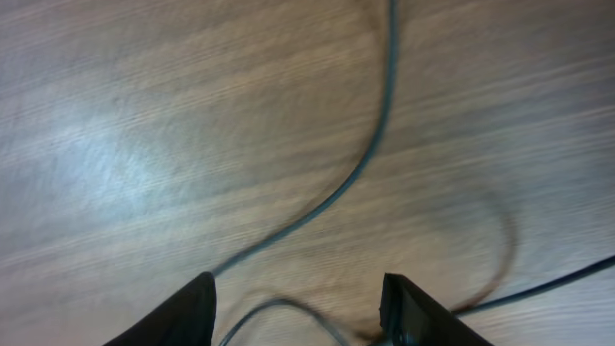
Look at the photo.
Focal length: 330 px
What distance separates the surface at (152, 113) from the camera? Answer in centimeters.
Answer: About 19.1 centimeters
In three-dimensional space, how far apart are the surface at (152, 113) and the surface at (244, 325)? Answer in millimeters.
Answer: About 145 millimeters
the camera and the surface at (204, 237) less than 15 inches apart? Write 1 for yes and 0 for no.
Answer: 1
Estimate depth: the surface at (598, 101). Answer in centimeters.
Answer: About 17.8 centimeters
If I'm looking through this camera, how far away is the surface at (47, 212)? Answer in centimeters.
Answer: About 20.4 centimeters
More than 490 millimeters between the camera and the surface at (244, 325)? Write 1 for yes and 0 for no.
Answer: 0
